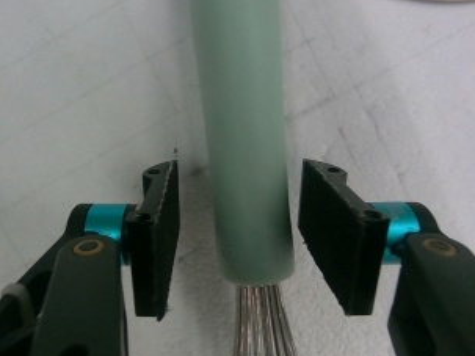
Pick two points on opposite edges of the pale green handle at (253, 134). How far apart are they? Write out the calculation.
True size ≈ 2.0 cm
Endpoints: (206, 137), (285, 133)
Apparent size = √((285 − 206)² + (137 − 133)²) = 79 px
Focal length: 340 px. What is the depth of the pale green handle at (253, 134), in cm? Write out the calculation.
Depth = focal length × true size ÷ apparent size = 340 × 2.0 ÷ 79 = 8.6 cm
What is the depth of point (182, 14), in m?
0.11
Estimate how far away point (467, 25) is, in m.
0.11
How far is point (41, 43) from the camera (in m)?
0.11
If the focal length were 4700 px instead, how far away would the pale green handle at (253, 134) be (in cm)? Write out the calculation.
Depth = focal length × true size ÷ apparent size = 4700 × 2.0 ÷ 79 = 119.0 cm
